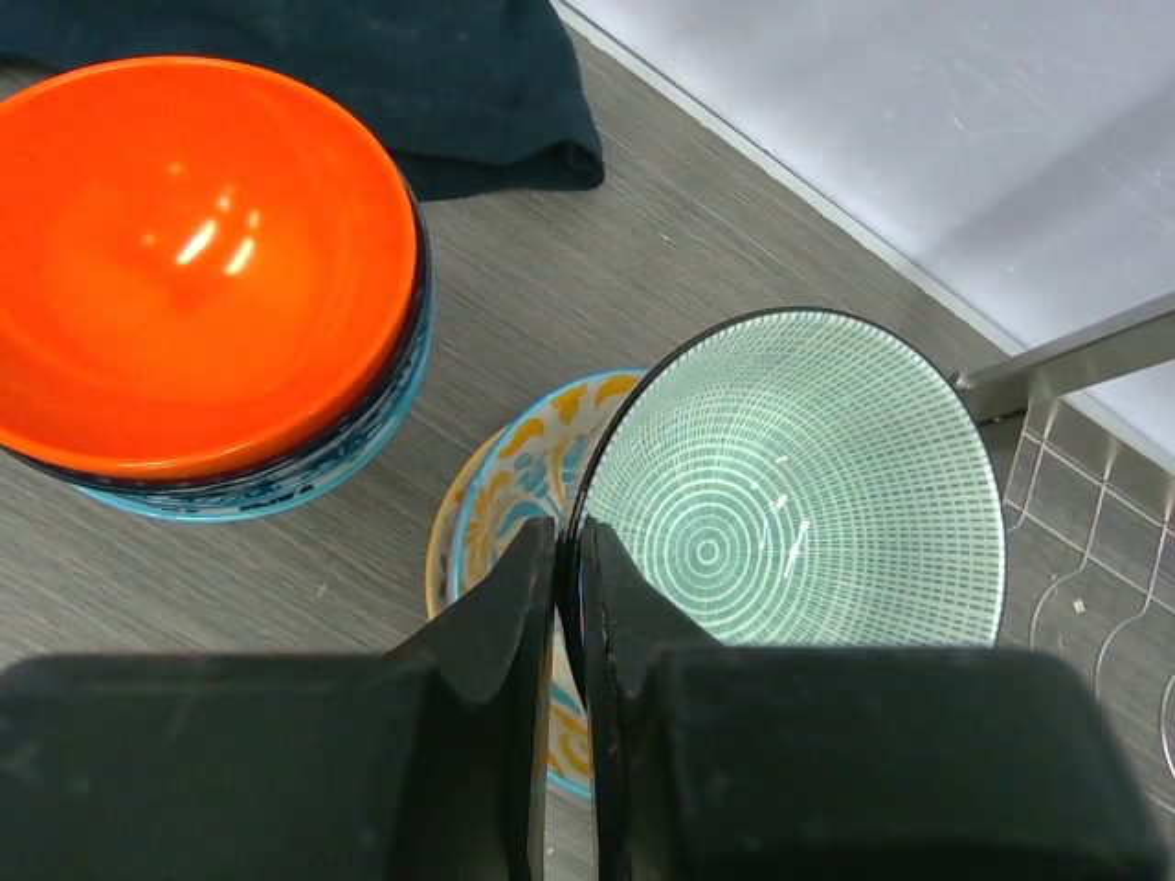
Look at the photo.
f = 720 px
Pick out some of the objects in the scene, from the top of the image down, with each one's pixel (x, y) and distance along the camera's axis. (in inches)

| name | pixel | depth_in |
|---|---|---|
| dark blue cloth | [467, 96] | 11.4 |
| orange bowl | [204, 265] | 7.4 |
| yellow patterned plate | [529, 470] | 7.9 |
| blue patterned bowl | [294, 478] | 7.1 |
| yellow patterned plate | [441, 536] | 8.5 |
| metal wire dish rack | [1091, 584] | 14.7 |

